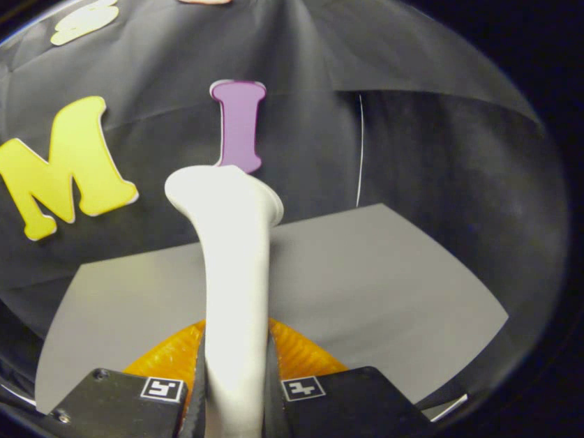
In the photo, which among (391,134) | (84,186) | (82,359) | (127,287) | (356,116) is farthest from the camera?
(356,116)

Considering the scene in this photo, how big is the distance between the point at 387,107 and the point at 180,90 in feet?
1.570

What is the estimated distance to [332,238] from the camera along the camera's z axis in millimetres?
304

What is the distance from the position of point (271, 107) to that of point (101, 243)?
600mm

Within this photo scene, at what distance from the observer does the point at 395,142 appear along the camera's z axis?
0.471 m

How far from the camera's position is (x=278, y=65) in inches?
17.36

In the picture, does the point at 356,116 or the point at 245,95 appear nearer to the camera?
the point at 245,95

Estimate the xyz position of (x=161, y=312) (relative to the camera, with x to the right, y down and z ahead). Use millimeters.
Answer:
(-127, 110, 180)

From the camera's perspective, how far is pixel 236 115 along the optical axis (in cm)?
47.4

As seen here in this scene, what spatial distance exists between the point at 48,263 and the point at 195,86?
68.6 cm

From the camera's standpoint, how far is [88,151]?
1.050ft

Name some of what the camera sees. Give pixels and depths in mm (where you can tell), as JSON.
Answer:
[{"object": "white garment steamer", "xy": [236, 284]}, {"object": "black cloth wall", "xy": [414, 152], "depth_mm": 432}]

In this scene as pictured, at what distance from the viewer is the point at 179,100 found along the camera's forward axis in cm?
39.0

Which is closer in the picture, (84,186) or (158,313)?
(158,313)

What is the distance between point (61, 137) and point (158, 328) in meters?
0.514

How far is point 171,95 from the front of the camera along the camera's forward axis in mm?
374

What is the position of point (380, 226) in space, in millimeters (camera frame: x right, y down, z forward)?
(139, 11, 329)

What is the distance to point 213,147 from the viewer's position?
1.607 ft
